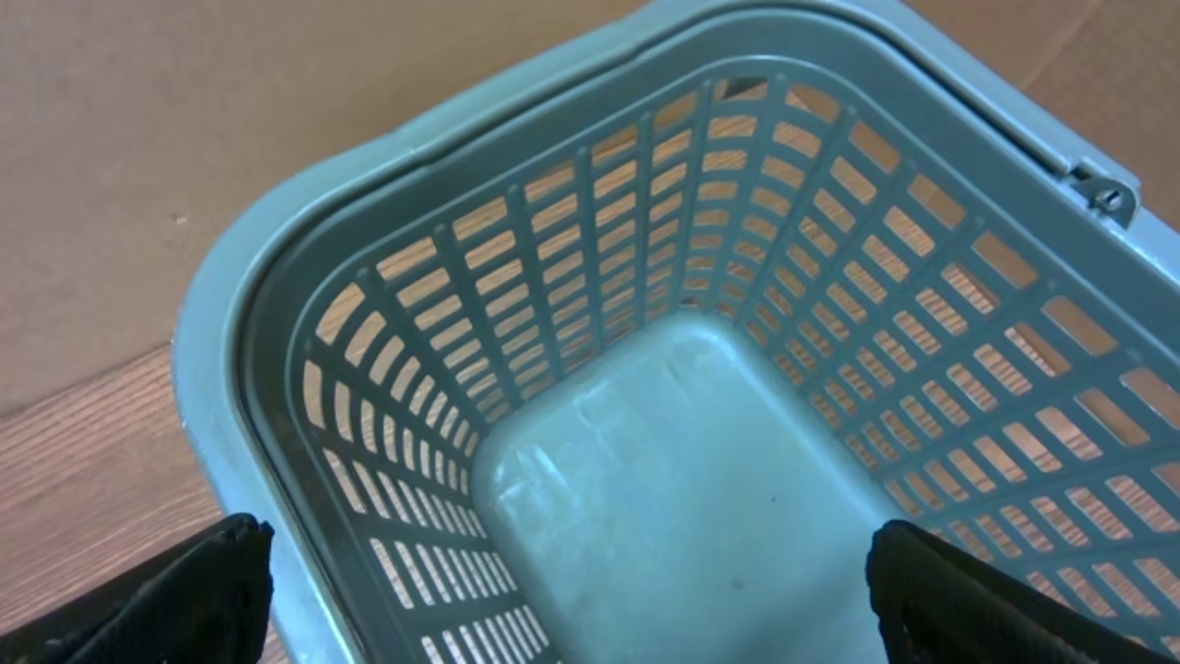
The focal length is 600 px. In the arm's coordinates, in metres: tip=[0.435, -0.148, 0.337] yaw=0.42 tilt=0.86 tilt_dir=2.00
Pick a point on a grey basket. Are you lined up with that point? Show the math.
Grey basket: pixel (240, 351)
Going straight down, the gripper lands at: (587, 589)
Offset right in the image ≈ -0.111 m
Offset up in the image ≈ 0.064 m
Image right, in the arm's axes = (cos(yaw), sin(yaw)) = (cos(0.42), sin(0.42)) = (0.913, 0.408)
Image up, in the arm's axes = (-sin(yaw), cos(yaw)) = (-0.408, 0.913)
Move = offset right × image right + offset up × image up = -0.111 × (0.913, 0.408) + 0.064 × (-0.408, 0.913) = (-0.127, 0.013) m
Goal = tip + move = (0.435, -0.148) + (-0.127, 0.013) = (0.308, -0.135) m
Length of the move = √((-0.127)² + 0.013²) = 0.128 m
Lined up (within 0.02 m)? 0.128 ≥ 0.02, so no
